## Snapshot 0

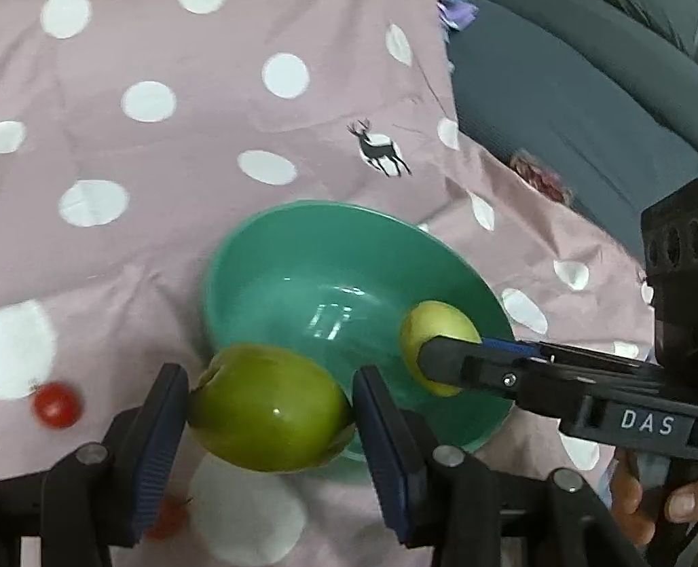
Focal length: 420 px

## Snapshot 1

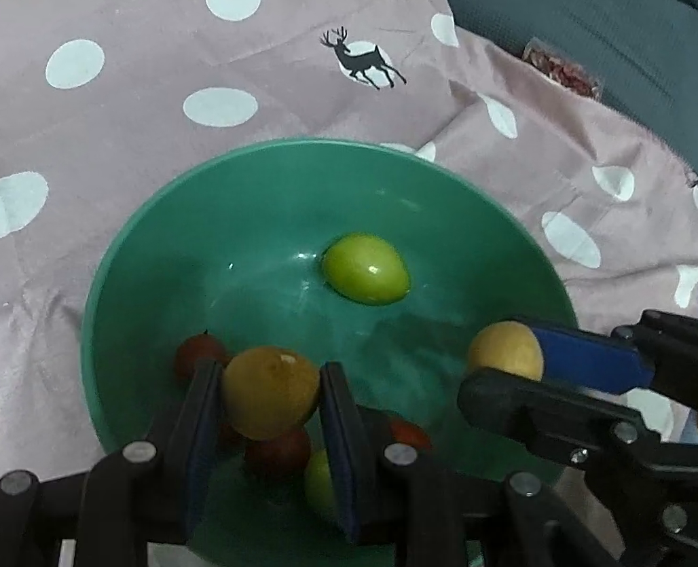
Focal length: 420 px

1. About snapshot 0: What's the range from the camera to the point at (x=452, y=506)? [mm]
68
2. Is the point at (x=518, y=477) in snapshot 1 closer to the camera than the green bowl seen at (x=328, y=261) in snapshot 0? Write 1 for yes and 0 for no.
1
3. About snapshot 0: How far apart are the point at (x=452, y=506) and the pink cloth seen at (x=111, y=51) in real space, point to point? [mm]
587
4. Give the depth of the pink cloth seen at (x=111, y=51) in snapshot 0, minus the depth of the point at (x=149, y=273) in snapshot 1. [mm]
243
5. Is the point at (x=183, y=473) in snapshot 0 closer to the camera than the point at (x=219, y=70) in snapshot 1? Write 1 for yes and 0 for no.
1
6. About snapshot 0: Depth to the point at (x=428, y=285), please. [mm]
340
